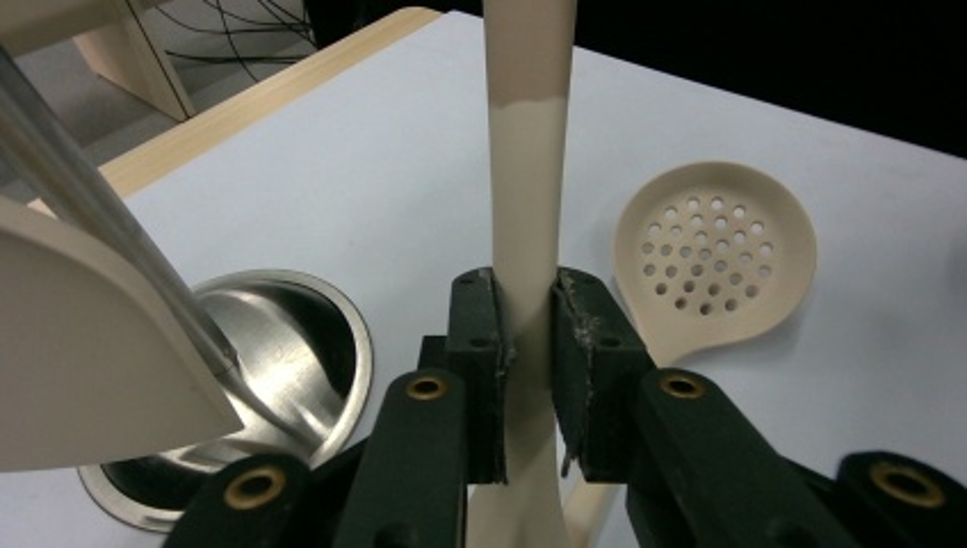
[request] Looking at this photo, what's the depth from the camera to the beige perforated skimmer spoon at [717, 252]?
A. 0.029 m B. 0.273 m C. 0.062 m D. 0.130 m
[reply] B. 0.273 m
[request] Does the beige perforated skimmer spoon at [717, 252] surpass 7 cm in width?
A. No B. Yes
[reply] B. Yes
